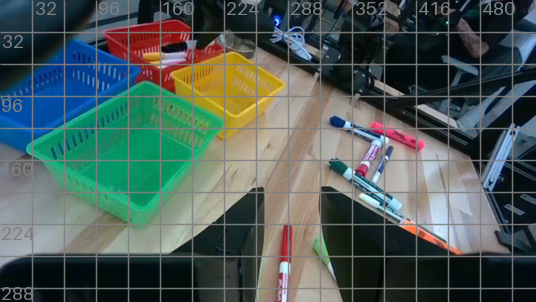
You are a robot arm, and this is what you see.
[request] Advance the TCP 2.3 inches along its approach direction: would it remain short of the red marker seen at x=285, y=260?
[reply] yes
